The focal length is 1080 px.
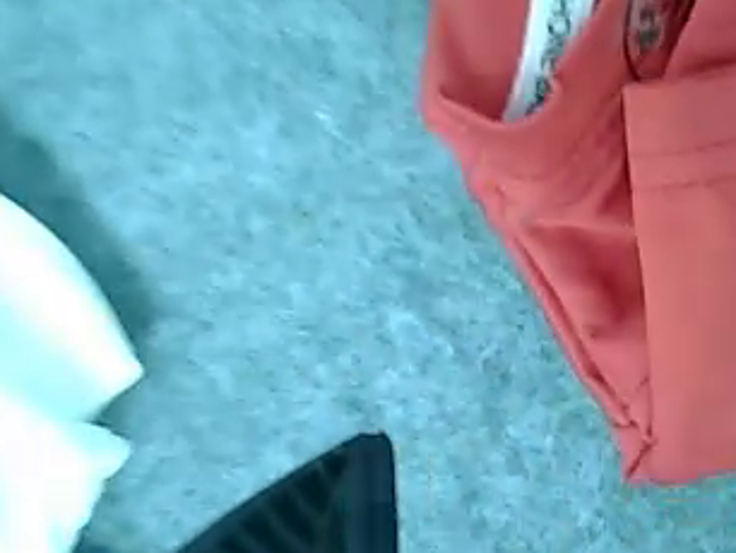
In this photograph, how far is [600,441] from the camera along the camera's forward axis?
22.0 centimetres

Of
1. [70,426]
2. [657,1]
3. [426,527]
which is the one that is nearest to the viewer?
[657,1]

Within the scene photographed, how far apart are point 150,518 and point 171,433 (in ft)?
0.067

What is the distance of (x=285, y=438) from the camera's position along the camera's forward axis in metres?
0.228

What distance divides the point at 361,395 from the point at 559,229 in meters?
0.055

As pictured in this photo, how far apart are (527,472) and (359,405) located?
3.8 centimetres

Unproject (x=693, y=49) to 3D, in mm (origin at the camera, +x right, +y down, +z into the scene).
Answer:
(57, -40, 188)

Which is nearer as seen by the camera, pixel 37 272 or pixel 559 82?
pixel 559 82

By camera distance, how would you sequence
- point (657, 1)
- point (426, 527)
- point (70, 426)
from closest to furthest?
point (657, 1), point (70, 426), point (426, 527)

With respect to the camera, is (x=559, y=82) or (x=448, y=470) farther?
(x=448, y=470)

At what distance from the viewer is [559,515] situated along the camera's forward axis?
0.225 metres

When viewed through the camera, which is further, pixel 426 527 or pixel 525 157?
pixel 426 527

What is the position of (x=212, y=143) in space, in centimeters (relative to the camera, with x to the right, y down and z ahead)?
(-3.0, -2.6, 21.4)

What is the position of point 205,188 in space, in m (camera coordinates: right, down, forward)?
(-0.032, -0.017, 0.217)

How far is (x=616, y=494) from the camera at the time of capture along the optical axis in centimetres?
22.2

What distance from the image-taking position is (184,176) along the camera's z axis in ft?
0.711

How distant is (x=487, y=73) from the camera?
18.9 centimetres

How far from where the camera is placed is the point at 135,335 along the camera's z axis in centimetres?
22.7

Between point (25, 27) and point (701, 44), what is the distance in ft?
0.412

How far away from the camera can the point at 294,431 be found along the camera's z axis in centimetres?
22.8

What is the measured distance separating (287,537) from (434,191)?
0.111 meters

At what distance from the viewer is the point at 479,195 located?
0.665ft

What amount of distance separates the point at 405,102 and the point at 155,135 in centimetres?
4.9
